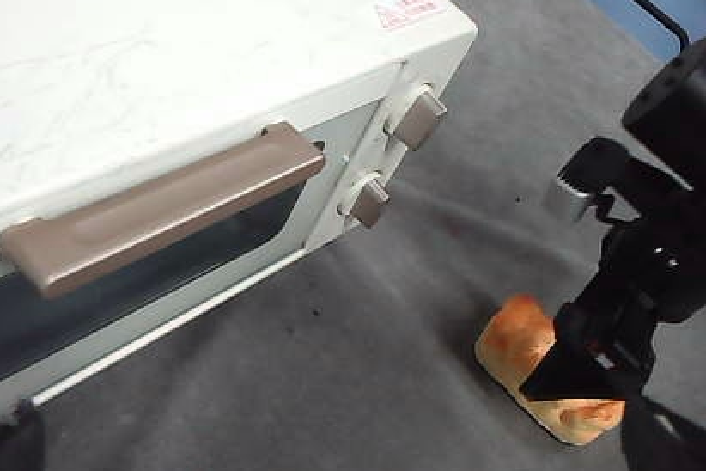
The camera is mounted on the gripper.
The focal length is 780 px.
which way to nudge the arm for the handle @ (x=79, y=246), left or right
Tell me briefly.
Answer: Looks like left.
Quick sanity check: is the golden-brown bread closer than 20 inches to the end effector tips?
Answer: Yes
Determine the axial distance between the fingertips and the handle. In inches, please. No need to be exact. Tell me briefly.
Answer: About 6 inches, forward only.
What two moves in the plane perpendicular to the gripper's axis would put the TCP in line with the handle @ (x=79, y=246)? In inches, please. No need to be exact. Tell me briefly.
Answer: Shift 3 inches left and 1 inch down.
